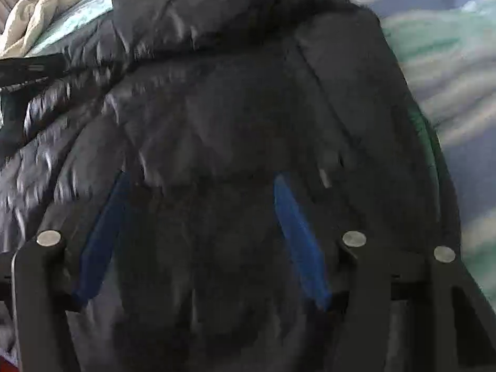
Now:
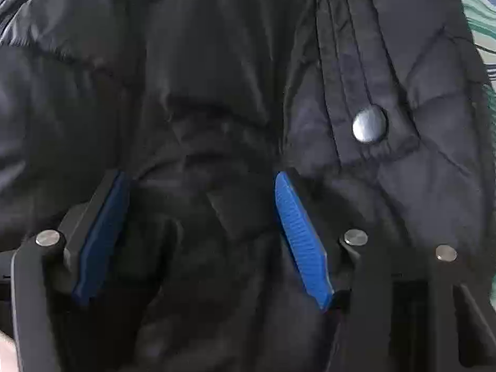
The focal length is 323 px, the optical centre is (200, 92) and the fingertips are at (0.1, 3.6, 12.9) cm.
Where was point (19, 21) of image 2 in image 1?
[63, 179]
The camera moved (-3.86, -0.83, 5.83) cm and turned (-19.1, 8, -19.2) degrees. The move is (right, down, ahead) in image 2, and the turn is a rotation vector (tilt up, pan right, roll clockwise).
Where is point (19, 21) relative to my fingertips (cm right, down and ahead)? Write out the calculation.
Same point in image 1: (63, 179)
Lens distortion: too large to triangulate
Depth by eye: about 14.6 cm
Right of the camera: about -9.4 cm
Down from the camera: about -3.7 cm
Offset = (right, down, depth) - fingertips = (-9.4, -3.7, 14.6) - (0.1, 3.6, 12.9) = (-9.5, -7.3, 1.7) cm
Between the fingers? no
